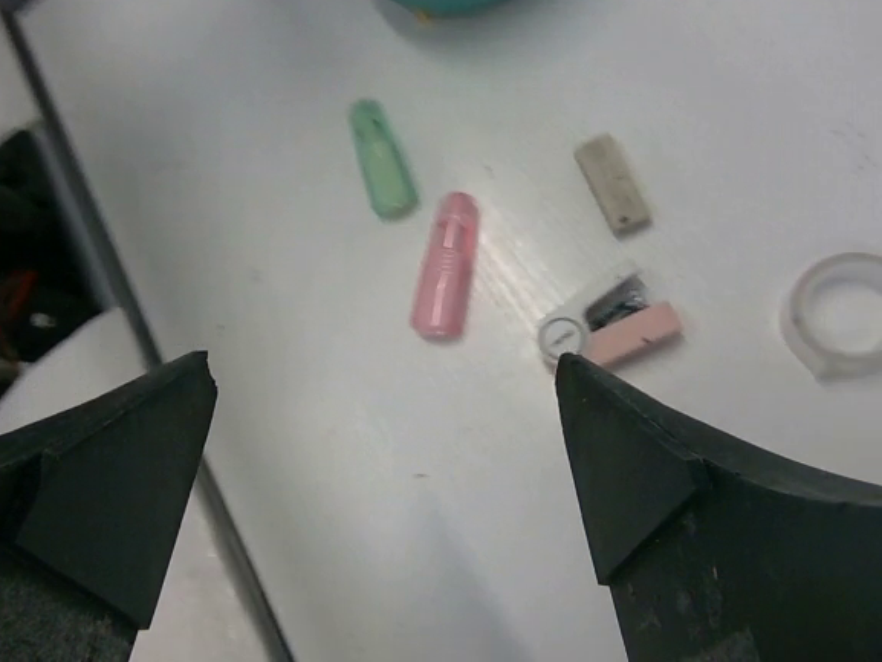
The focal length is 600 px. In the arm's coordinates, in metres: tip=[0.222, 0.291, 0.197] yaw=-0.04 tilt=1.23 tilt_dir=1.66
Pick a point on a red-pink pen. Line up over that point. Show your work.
Red-pink pen: at (439, 317)
Going straight down, the gripper lands at: (508, 437)
Gap right in the picture ≈ -0.033 m
Gap up in the picture ≈ 0.064 m
Picture right, in the arm's axes = (cos(yaw), sin(yaw)) = (cos(-0.04), sin(-0.04)) = (0.999, -0.040)
Picture up, in the arm's axes = (-sin(yaw), cos(yaw)) = (0.040, 0.999)
Move = gap right × picture right + gap up × picture up = -0.033 × (0.999, -0.040) + 0.064 × (0.040, 0.999) = (-0.030, 0.065) m
New position = tip + move = (0.222, 0.291) + (-0.030, 0.065) = (0.192, 0.356) m
Distance to move = √((-0.030)² + 0.065²) = 0.072 m
Lined up to begin with (within 0.02 m)? 0.072 ≥ 0.02, so no
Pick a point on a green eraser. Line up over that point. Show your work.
Green eraser: at (387, 179)
Going straight down, the gripper lands at: (508, 437)
Gap right in the picture ≈ -0.063 m
Gap up in the picture ≈ 0.152 m
Picture right, in the arm's axes = (cos(yaw), sin(yaw)) = (cos(-0.04), sin(-0.04)) = (0.999, -0.040)
Picture up, in the arm's axes = (-sin(yaw), cos(yaw)) = (0.040, 0.999)
Move = gap right × picture right + gap up × picture up = -0.063 × (0.999, -0.040) + 0.152 × (0.040, 0.999) = (-0.057, 0.154) m
New position = tip + move = (0.222, 0.291) + (-0.057, 0.154) = (0.165, 0.445) m
Distance to move = √((-0.057)² + 0.154²) = 0.164 m
Lined up to begin with (within 0.02 m)? 0.164 ≥ 0.02, so no
